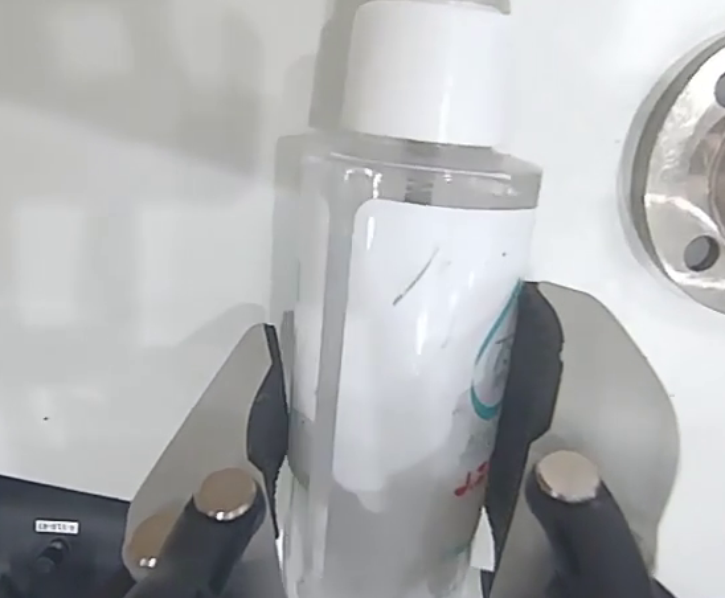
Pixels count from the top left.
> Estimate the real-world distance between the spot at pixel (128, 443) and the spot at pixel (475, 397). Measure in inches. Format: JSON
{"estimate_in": 3.6}
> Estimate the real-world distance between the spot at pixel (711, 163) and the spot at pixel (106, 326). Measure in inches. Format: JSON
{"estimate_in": 5.0}
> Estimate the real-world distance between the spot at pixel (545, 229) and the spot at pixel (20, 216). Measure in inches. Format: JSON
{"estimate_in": 4.2}
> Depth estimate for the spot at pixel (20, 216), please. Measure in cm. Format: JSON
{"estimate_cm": 13.4}
